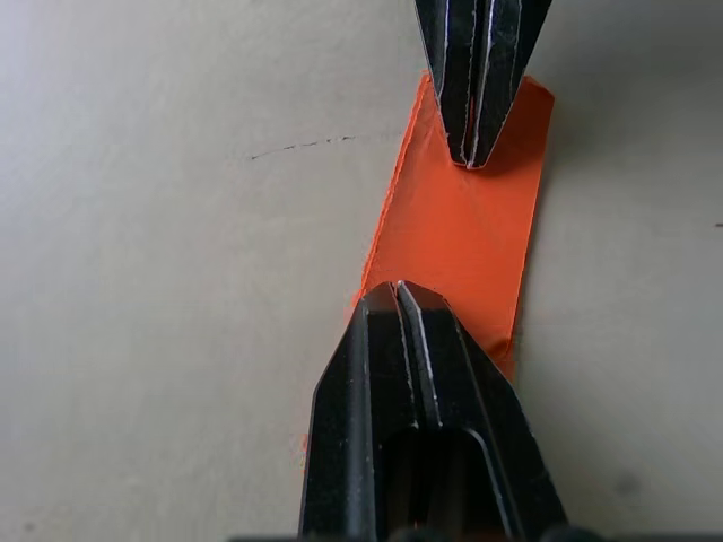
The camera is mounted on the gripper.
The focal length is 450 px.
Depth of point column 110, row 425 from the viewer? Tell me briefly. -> Somewhere near 3.9 inches.
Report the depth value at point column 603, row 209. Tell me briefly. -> Estimated at 4.3 inches.
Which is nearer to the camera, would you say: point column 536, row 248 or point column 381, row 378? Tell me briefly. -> Point column 381, row 378, it seems.
